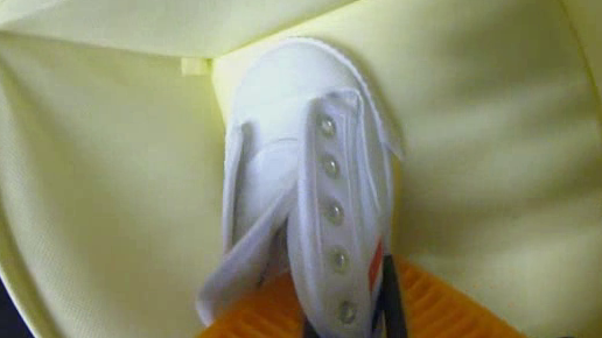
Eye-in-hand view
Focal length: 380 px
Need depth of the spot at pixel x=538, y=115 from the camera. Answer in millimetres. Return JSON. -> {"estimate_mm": 154}
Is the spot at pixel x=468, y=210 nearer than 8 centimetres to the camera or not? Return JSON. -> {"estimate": false}
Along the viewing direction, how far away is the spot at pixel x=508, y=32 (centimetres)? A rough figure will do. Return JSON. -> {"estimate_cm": 15}
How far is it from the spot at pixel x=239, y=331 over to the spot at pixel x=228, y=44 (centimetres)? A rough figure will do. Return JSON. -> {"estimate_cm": 15}
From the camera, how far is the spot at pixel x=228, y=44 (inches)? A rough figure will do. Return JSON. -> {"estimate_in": 7}
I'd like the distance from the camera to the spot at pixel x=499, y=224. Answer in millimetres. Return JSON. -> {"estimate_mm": 178}
